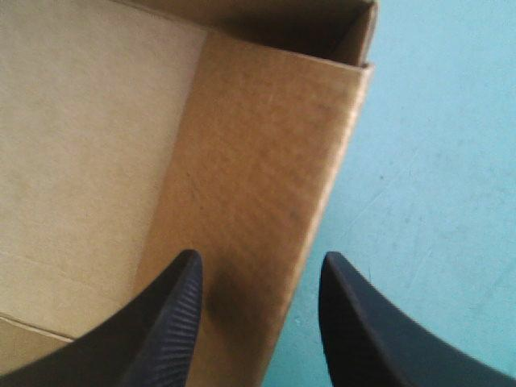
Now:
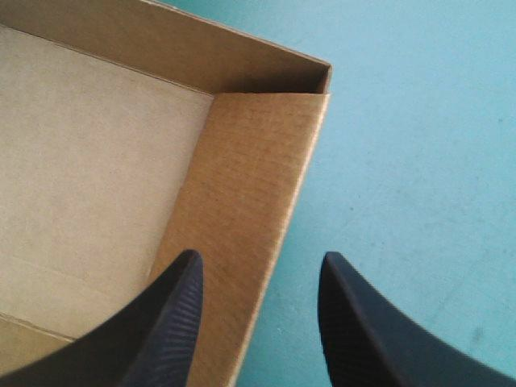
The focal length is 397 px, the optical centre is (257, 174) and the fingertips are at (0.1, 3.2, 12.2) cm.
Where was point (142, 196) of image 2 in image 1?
[118, 170]
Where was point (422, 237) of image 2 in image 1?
[466, 211]
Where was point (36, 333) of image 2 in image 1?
[17, 327]
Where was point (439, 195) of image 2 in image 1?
[488, 160]
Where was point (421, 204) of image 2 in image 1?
[466, 171]
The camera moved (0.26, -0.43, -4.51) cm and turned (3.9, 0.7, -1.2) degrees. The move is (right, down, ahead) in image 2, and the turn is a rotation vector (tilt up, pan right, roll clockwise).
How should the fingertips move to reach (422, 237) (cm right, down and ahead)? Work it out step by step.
Same point in image 1: (466, 211)
Lens distortion: small
Corrected for the turn = (466, 211) rotated by (-3.9, -0.7, 1.2) degrees = (461, 242)
Shift in x = 461 - 422 = 39 px
Pixels from centre = 461 - 257 = 204 px
Depth = (focal length * move right - pixels from centre * move ahead) / shift = (397 * 0.26 - 204 * (-4.51)) / 39 = (103.22 - (-920.04)) / 39 = 1023.26 / 39 = 26.2 cm
Right of the camera = (x - centre x) * depth / focal length = (422 - 257) * 26.2 / 397 = 10.9 cm
Down from the camera = (y - centre y) * depth / focal length = (237 - 174) * 26.2 / 397 = 4.2 cm
From the fingertips = (right, down, depth) - fingertips = (10.9, 4.2, 26.2) - (0.1, 3.2, 12.2) = (10.8, 1.0, 14.0) cm
Would the fingertips close on that exact spot? no
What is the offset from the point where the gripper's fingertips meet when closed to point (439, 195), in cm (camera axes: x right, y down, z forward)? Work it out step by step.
Same point in image 1: (488, 160)
Lens distortion: small
Corrected for the turn = (488, 160) rotated by (-3.9, -0.7, 1.2) degrees = (482, 192)
Shift in x = 482 - 439 = 43 px
Pixels from centre = 482 - 257 = 225 px
Depth = (focal length * move right - pixels from centre * move ahead) / shift = (397 * 0.26 - 225 * (-4.51)) / 43 = (103.22 - (-1014.75)) / 43 = 1117.97 / 43 = 26.0 cm
Right of the camera = (x - centre x) * depth / focal length = (439 - 257) * 26.0 / 397 = 11.9 cm
Down from the camera = (y - centre y) * depth / focal length = (195 - 174) * 26.0 / 397 = 1.4 cm
From the fingertips = (right, down, depth) - fingertips = (11.9, 1.4, 26.0) - (0.1, 3.2, 12.2) = (11.8, -1.8, 13.8) cm
Would the fingertips close on that exact spot? no
